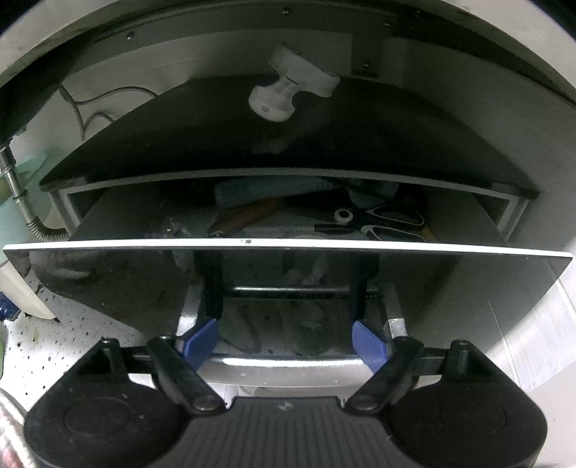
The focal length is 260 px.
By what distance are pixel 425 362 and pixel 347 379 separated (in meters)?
0.05

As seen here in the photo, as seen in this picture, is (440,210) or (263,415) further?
(440,210)

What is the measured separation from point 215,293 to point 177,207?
0.27 m

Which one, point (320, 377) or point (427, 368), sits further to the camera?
point (320, 377)

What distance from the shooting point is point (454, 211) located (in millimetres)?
267

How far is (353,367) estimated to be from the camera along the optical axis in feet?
0.41

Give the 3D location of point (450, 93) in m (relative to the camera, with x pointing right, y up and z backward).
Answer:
(0.245, 0.251, -0.285)

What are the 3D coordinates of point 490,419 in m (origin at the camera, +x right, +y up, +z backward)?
(0.048, -0.037, -0.041)

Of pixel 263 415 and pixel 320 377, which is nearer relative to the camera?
pixel 263 415

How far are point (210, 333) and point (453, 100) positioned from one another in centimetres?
42.5

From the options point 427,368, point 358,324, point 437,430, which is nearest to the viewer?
point 437,430

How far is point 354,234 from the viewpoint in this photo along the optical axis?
1.046 ft

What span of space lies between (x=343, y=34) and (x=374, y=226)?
0.33m

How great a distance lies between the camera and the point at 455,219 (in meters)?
0.27

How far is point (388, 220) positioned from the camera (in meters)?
0.33

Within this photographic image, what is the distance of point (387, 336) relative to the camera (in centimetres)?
9.9

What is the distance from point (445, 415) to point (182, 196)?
1.239 feet

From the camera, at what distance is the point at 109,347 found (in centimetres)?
7.5

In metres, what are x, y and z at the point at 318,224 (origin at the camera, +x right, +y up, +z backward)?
(0.039, 0.045, -0.321)

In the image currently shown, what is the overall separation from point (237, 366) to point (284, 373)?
24mm

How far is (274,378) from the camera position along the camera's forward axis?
0.13 m

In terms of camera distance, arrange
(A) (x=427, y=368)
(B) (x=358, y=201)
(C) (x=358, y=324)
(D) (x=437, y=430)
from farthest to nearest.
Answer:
(B) (x=358, y=201), (C) (x=358, y=324), (A) (x=427, y=368), (D) (x=437, y=430)

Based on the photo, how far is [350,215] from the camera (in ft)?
1.08
